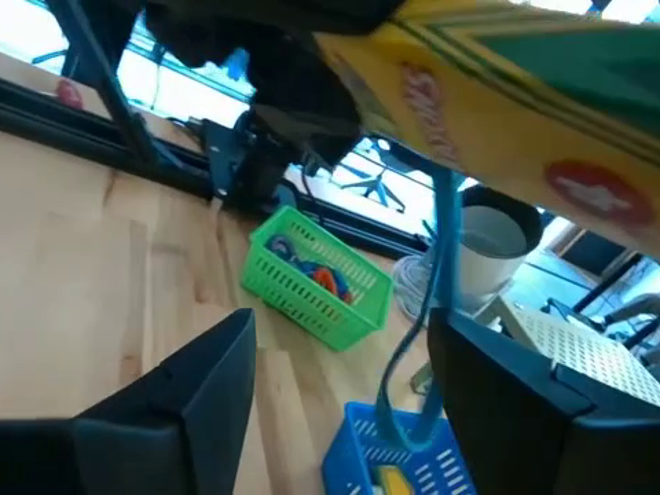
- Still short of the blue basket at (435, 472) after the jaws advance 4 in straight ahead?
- yes
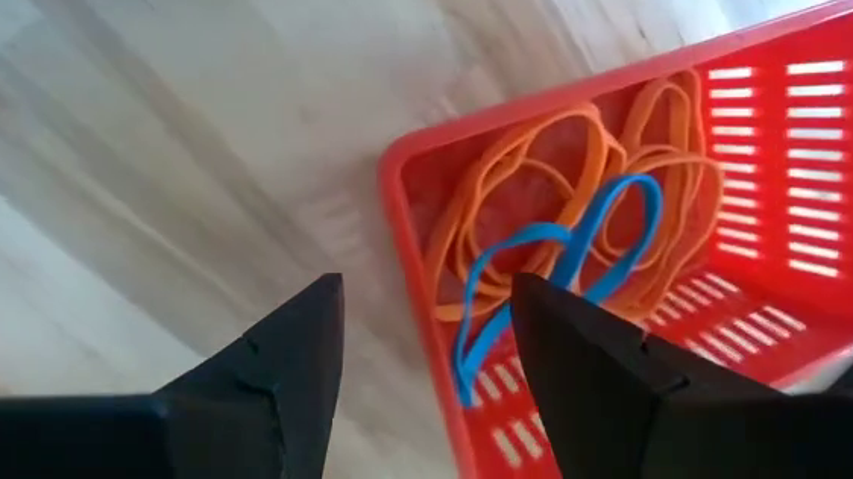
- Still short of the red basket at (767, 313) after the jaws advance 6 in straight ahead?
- no
